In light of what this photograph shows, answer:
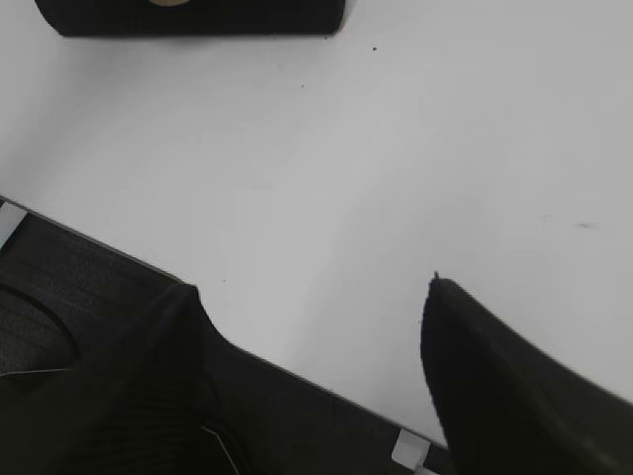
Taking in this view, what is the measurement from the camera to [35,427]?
0.064 meters

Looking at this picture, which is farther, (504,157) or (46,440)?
(504,157)

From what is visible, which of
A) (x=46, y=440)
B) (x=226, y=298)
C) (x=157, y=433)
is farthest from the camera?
(x=226, y=298)

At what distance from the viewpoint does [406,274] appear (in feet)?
1.052

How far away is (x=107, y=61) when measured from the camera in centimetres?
40.5

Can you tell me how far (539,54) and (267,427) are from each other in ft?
2.904

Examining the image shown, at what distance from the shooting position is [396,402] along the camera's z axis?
0.287 metres

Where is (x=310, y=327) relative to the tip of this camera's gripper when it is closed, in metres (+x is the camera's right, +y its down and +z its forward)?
(-0.004, 0.043, 0.187)

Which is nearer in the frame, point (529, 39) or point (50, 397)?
point (50, 397)

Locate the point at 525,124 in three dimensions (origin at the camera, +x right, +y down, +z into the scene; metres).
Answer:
(0.156, -0.072, 0.367)

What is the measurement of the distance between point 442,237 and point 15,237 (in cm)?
124.7

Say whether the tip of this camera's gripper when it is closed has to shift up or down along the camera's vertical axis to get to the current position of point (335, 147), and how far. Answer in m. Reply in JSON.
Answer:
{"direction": "up", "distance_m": 0.079}

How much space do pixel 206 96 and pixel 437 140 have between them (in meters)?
0.184

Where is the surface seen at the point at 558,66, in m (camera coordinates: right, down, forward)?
(0.190, -0.121, 0.389)

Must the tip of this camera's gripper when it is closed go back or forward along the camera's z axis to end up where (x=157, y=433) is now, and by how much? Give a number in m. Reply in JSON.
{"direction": "back", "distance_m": 0.030}

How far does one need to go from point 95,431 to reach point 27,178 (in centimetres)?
35.5

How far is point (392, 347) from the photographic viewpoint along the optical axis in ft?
0.986

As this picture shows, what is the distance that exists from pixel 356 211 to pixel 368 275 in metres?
0.048

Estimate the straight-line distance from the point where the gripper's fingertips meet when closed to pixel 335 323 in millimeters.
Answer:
192

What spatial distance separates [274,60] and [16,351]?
1.065 meters

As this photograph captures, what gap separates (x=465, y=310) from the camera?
0.101 meters

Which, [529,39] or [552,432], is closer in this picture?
[552,432]

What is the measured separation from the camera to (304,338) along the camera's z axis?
30.5 centimetres

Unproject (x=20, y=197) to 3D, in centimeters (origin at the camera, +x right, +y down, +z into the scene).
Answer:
(-21.7, -1.6, 35.6)

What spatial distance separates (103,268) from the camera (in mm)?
1195

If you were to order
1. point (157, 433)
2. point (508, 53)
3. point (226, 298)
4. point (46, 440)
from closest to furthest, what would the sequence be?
point (46, 440) → point (157, 433) → point (226, 298) → point (508, 53)

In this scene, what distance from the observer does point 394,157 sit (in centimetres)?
35.8
